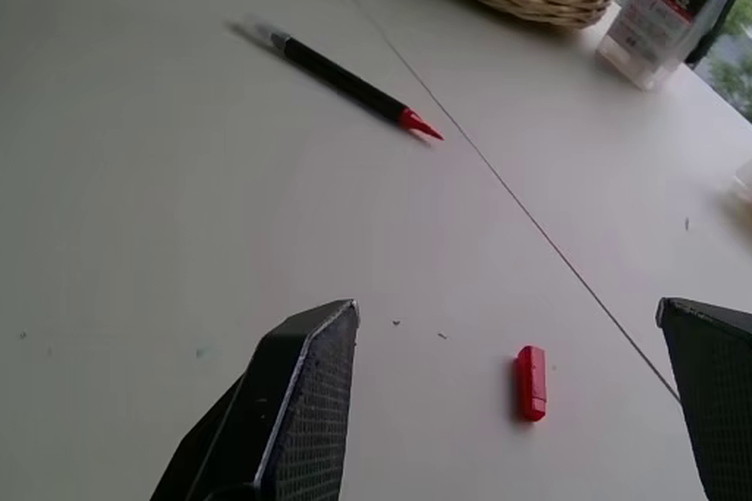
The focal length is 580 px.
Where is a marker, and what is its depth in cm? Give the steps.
Position in the image: (292, 50)
Edge pixels: (257, 28), (437, 138)
Apparent size = sqrt((437 - 257)^2 + (138 - 28)^2) = 211 px
Actual size: about 11.9 cm
Depth = focal length * actual size / apparent size = 580 * 11.9 / 211 = 32.7 cm
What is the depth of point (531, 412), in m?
0.211
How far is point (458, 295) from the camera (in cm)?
24.2
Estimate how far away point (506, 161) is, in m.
0.324
